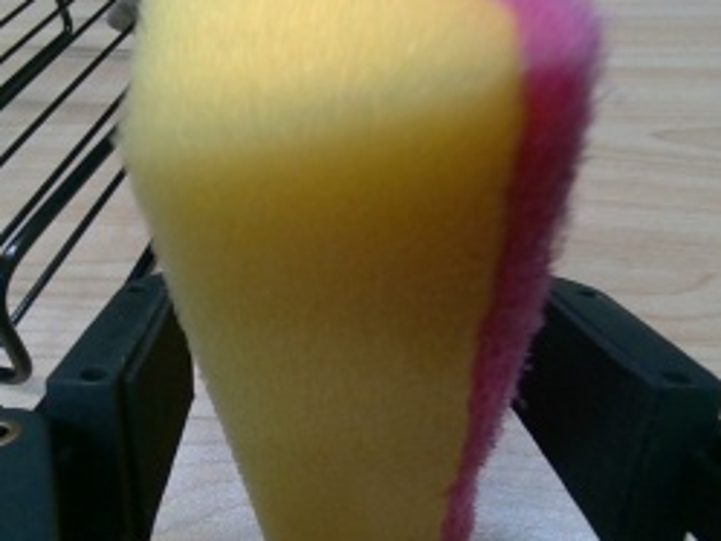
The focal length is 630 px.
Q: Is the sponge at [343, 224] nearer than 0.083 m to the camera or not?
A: yes
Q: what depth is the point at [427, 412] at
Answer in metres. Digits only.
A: 0.063
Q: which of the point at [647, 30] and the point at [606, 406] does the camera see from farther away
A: point at [647, 30]
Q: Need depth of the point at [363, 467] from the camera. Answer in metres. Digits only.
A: 0.071
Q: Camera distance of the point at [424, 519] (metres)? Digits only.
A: 0.083
